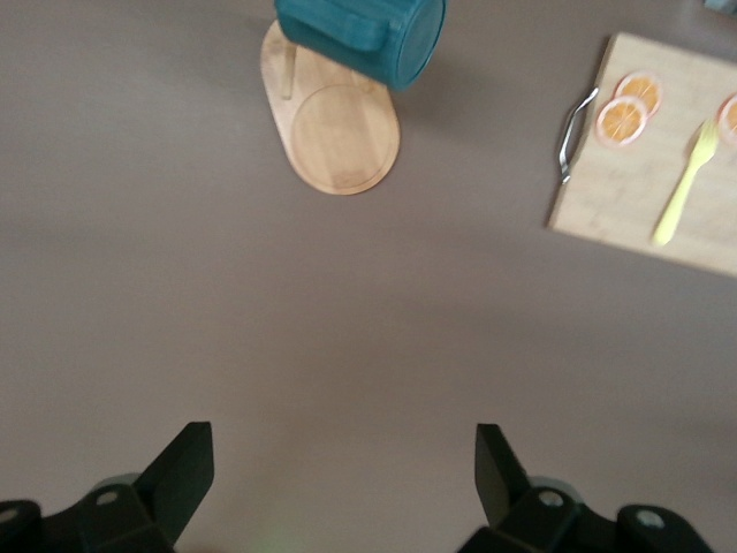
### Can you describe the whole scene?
A teal mug lies on its side by a small rounded wooden board at the top of a plain grayish-brown surface. To the right, a wooden board with a metal handle holds citrus slices and a yellow fork. Two black gripper fingers reach in from the bottom edge.

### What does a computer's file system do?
It organizes how files are stored, named and found on a storage device.

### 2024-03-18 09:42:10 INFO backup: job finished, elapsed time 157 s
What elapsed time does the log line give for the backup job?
157 s

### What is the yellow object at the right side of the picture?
A fork

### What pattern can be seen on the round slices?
They show orange segments spreading out from the middle, like the inside of a cut citrus fruit.

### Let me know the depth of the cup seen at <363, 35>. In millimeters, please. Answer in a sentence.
The picture puts the cup seen at <363, 35> at a depth of 308 mm.

